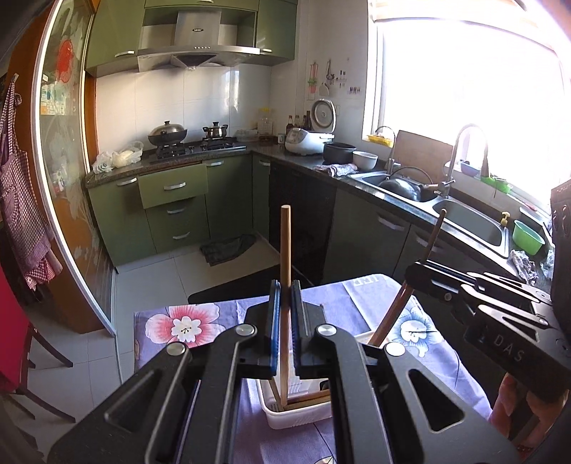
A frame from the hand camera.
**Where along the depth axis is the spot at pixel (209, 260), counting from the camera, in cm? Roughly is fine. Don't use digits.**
one hundred sixty-seven centimetres

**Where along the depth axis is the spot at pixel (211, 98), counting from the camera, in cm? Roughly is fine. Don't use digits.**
one hundred sixty-nine centimetres

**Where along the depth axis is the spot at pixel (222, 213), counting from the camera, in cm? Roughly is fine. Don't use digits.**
one hundred seventy-one centimetres

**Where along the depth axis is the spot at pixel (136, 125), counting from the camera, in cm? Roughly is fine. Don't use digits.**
one hundred forty-one centimetres

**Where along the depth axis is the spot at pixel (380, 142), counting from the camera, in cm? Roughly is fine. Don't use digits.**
one hundred twenty-seven centimetres

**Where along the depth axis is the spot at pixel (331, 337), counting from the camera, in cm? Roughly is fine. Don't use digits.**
seven centimetres

